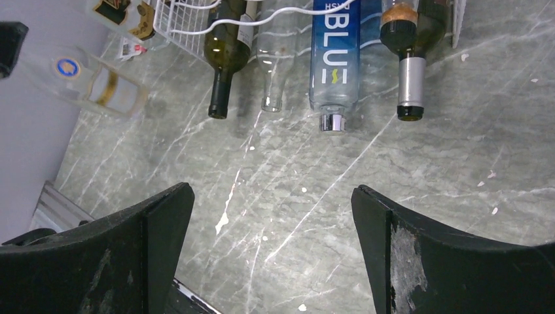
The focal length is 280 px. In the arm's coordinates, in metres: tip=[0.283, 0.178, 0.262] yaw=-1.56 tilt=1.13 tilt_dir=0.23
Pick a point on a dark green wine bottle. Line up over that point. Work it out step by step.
Dark green wine bottle: pixel (228, 42)
Going straight down, the gripper lands at: (359, 207)
Gap right in the image ~ -0.169 m
Gap up in the image ~ 0.246 m
Image right, in the arm's axes = (cos(yaw), sin(yaw)) = (cos(-1.56), sin(-1.56)) = (0.011, -1.000)
Image up, in the arm's axes = (-sin(yaw), cos(yaw)) = (1.000, 0.011)
Move = gap right * image right + gap up * image up = -0.169 * (0.011, -1.000) + 0.246 * (1.000, 0.011) = (0.244, 0.172) m
New position = tip + move = (0.283, 0.178) + (0.244, 0.172) = (0.527, 0.350) m
Distance to move = sqrt(0.244**2 + 0.172**2) = 0.299 m
Lined up before moving (within 0.02 m)? 0.299 >= 0.02, so no
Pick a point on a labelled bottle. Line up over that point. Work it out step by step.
Labelled bottle: pixel (336, 27)
Going straight down, the gripper lands at: (359, 207)
Gap right in the image ~ -0.003 m
Gap up in the image ~ 0.216 m
Image right, in the arm's axes = (cos(yaw), sin(yaw)) = (cos(-1.56), sin(-1.56)) = (0.011, -1.000)
Image up, in the arm's axes = (-sin(yaw), cos(yaw)) = (1.000, 0.011)
Move = gap right * image right + gap up * image up = -0.003 * (0.011, -1.000) + 0.216 * (1.000, 0.011) = (0.216, 0.005) m
New position = tip + move = (0.283, 0.178) + (0.216, 0.005) = (0.499, 0.183) m
Distance to move = sqrt(0.216**2 + 0.005**2) = 0.216 m
Lined up before moving (within 0.02 m)? 0.216 >= 0.02, so no
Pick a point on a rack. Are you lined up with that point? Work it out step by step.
Rack: pixel (178, 19)
Going straight down, the gripper lands at: (359, 207)
Gap right in the image ~ -0.228 m
Gap up in the image ~ 0.272 m
Image right, in the arm's axes = (cos(yaw), sin(yaw)) = (cos(-1.56), sin(-1.56)) = (0.011, -1.000)
Image up, in the arm's axes = (-sin(yaw), cos(yaw)) = (1.000, 0.011)
Move = gap right * image right + gap up * image up = -0.228 * (0.011, -1.000) + 0.272 * (1.000, 0.011) = (0.269, 0.231) m
New position = tip + move = (0.283, 0.178) + (0.269, 0.231) = (0.552, 0.409) m
Distance to move = sqrt(0.269**2 + 0.231**2) = 0.355 m
Lined up (within 0.02 m)? 0.355 >= 0.02, so no
